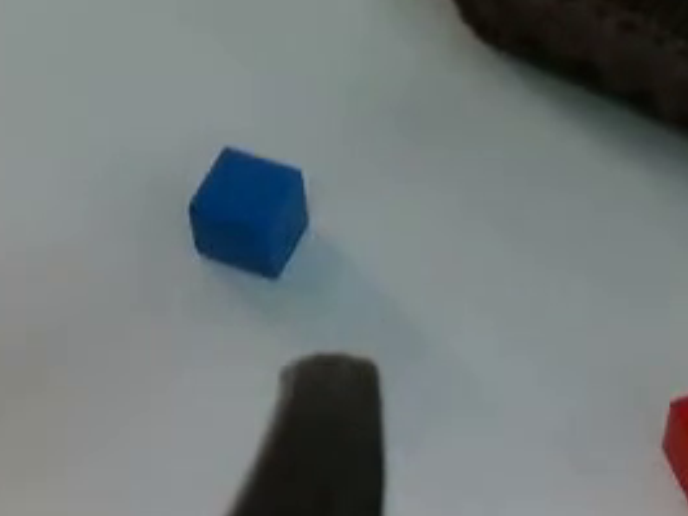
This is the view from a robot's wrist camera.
[request] Not the length, the width: how wide is the blue block at (247, 211)?
[reply] Roughly 1.5 in.
[request] From this vantage point, how far off is the blue block at (247, 211)?
[reply] Roughly 20.0 in.
